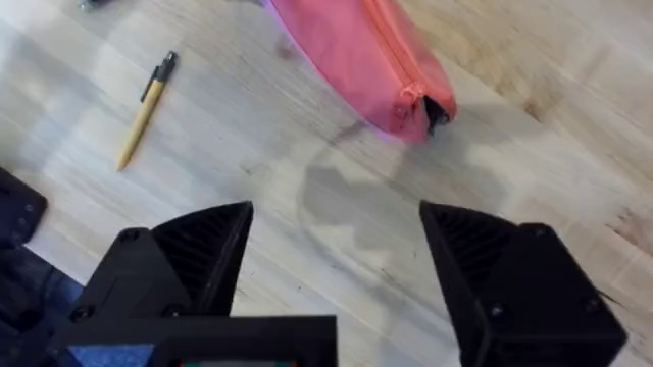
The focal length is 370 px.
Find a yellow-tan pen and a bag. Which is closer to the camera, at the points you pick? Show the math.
Yellow-tan pen: at (161, 72), depth ≈ 38.9 cm
Bag: at (354, 35), depth ≈ 30.2 cm
Depths: 30.2 < 38.9
Closer: bag
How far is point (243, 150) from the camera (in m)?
0.404
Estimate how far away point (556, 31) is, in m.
0.351
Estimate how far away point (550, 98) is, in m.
0.361
